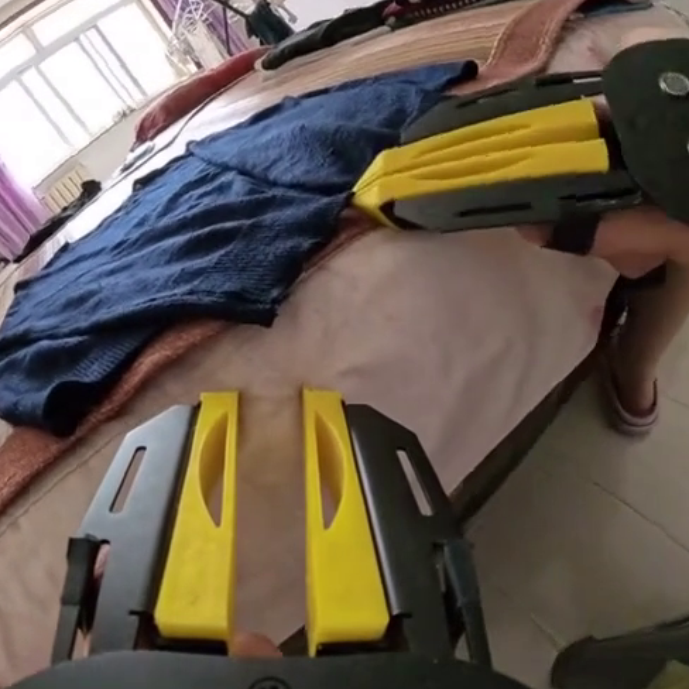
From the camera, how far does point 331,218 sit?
0.26 metres

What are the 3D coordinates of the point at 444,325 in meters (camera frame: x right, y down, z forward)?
(0.064, -0.013, 0.255)

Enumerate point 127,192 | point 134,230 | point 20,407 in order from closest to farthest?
point 20,407 → point 134,230 → point 127,192

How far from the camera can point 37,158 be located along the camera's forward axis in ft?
12.98

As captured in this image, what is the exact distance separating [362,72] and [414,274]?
1.671 feet

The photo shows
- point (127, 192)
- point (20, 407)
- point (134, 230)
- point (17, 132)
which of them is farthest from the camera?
point (17, 132)

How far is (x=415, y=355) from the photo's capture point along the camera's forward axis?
0.25 m

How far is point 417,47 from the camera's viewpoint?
1.681ft

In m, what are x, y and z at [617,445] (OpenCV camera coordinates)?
(0.629, 0.202, 0.784)

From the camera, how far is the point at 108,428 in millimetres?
206

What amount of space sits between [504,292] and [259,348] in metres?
0.17

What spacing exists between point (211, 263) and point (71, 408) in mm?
140

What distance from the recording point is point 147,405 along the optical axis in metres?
0.21

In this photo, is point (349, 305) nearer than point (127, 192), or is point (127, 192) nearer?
point (349, 305)

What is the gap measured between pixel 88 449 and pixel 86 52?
20.635 feet

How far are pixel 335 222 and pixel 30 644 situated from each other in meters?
0.35

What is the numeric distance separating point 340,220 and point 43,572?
30.1 cm

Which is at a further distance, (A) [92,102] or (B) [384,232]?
(A) [92,102]

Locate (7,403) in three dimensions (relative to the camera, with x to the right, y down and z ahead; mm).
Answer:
(-279, 42, 252)

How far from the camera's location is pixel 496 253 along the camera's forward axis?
26.6 centimetres

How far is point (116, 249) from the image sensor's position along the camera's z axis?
469 millimetres

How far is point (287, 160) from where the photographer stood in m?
0.41
